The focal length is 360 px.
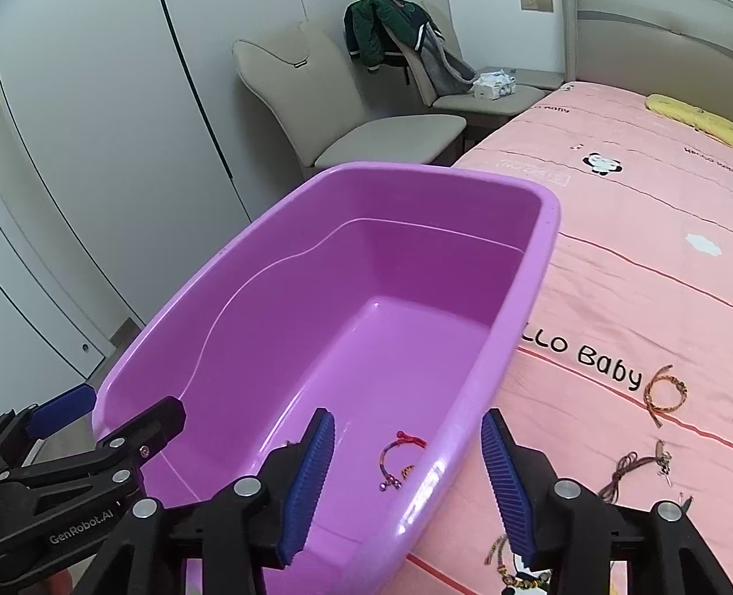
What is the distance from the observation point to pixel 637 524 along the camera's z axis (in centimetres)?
5.3

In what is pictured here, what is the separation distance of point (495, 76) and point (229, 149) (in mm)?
954

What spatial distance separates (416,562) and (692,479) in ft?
0.934

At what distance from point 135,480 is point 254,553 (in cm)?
5.7

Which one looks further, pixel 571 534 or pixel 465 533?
pixel 465 533

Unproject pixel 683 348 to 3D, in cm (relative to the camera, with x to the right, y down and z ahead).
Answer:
(38.0, 5.1, 30.2)

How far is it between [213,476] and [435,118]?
3.684ft

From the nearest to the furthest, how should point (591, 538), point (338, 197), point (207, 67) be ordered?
point (591, 538), point (338, 197), point (207, 67)

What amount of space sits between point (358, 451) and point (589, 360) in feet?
0.875

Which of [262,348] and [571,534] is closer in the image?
[571,534]

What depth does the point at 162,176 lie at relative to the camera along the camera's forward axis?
0.897 metres

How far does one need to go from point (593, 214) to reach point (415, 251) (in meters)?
0.362

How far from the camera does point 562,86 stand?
3.689ft

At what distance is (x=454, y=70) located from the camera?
1.130m

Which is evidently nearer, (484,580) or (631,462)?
(484,580)

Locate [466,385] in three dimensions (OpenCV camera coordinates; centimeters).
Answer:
(4.5, 4.0, 15.4)

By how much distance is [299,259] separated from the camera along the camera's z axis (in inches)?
14.44

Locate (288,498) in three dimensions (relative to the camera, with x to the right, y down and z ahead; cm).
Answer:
(-2.0, 4.8, 7.5)

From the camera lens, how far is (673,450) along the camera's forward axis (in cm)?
23.0

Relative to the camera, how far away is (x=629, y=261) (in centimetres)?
41.9

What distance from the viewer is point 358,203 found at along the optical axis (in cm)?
38.8

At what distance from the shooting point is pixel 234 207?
44.40 inches

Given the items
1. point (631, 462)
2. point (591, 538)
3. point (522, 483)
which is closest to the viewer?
point (591, 538)
